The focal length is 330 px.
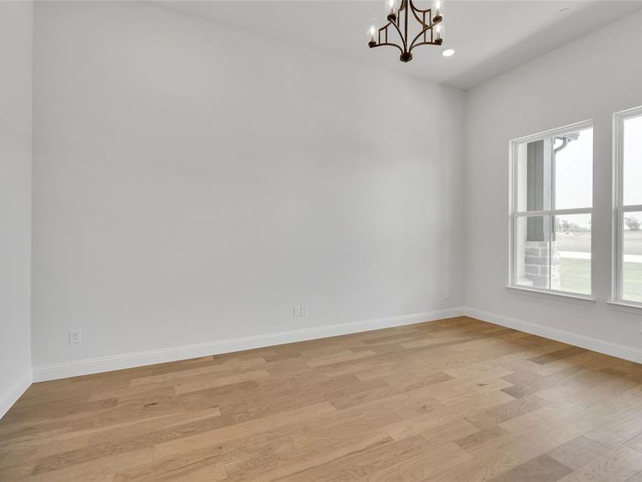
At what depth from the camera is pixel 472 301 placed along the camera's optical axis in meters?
4.84

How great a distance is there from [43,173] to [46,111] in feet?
1.72

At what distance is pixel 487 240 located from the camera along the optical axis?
4.61 m

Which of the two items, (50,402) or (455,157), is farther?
(455,157)

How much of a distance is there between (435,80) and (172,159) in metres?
3.70

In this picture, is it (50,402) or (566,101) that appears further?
(566,101)

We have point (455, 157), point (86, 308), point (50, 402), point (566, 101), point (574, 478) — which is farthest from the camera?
point (455, 157)

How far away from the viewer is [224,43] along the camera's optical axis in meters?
3.49

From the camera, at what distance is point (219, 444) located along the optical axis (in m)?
1.97

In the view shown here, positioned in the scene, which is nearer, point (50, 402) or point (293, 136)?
point (50, 402)

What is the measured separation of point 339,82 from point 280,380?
11.2 feet

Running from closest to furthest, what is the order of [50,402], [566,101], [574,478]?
[574,478], [50,402], [566,101]

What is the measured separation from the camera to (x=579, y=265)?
3.60 m

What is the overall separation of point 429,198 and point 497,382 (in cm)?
270

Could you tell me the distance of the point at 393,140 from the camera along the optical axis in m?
4.41

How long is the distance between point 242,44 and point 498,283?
436 centimetres

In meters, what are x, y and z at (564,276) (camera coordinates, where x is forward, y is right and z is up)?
(3.76, 2.90, -0.42)

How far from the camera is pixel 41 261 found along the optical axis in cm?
287

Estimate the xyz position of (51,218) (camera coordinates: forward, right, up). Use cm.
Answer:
(291, -228, 19)

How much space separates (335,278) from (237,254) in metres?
1.23

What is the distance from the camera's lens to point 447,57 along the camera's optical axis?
4.00 m

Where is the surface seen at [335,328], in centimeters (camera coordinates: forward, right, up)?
(401, 18, -107)

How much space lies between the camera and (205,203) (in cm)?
340
